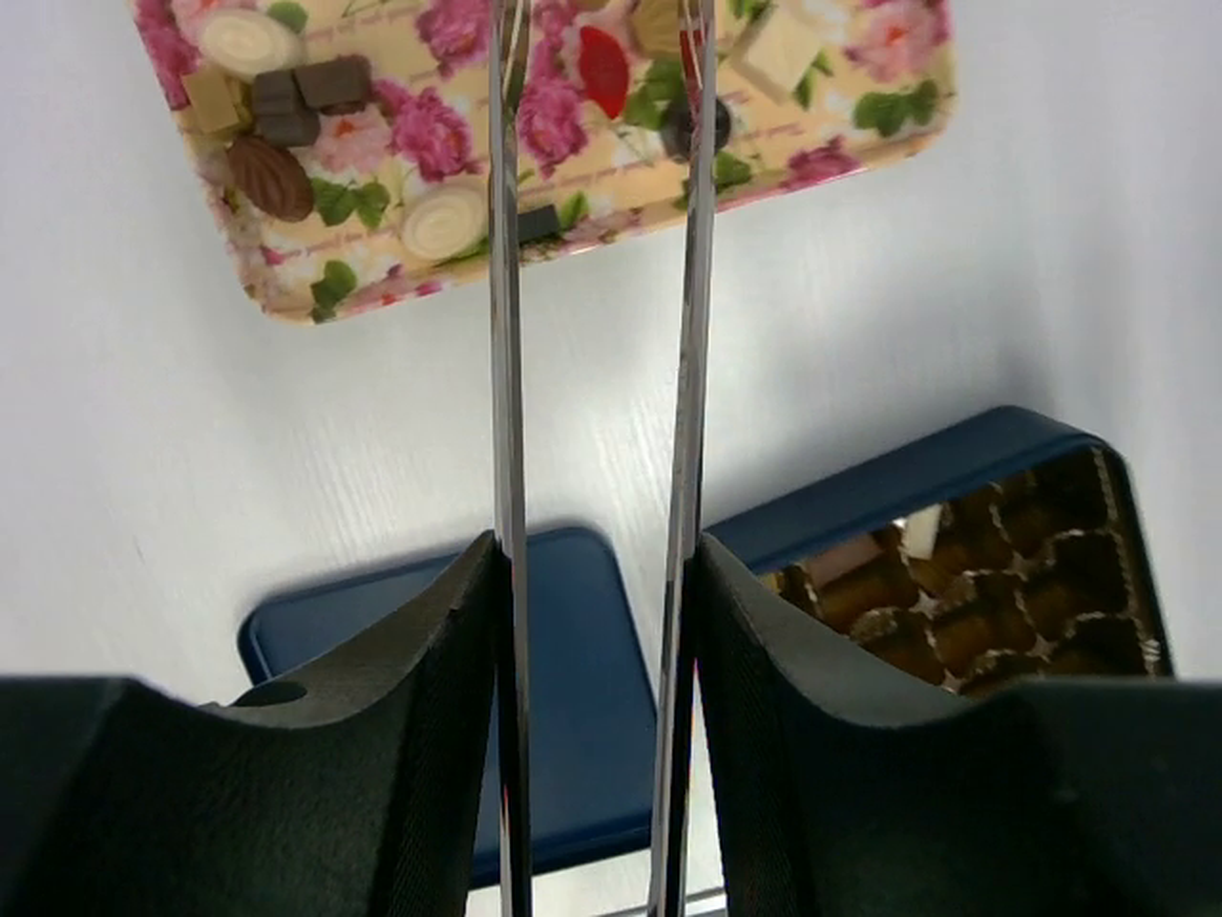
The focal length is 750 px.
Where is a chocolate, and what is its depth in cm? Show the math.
Position in the image: (270, 172)
Edges: (248, 198), (294, 157)
Span in pixels = sqrt((294 - 248)^2 + (198 - 157)^2) = 62 px
Real span ≈ 2.4 cm
Depth = focal length * real span / span in pixels = 750 * 2.4 / 62 = 29.0 cm
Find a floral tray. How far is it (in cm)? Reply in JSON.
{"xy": [871, 100], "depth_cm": 30.3}
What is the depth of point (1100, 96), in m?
0.31
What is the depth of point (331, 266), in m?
0.31
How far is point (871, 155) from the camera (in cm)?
30.2
